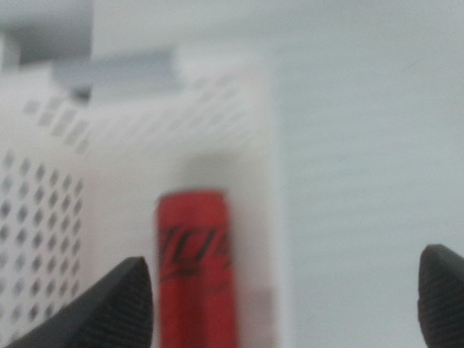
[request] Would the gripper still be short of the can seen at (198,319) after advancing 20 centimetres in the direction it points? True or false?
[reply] false
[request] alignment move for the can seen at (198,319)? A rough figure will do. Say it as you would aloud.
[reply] left five centimetres, then down twelve centimetres
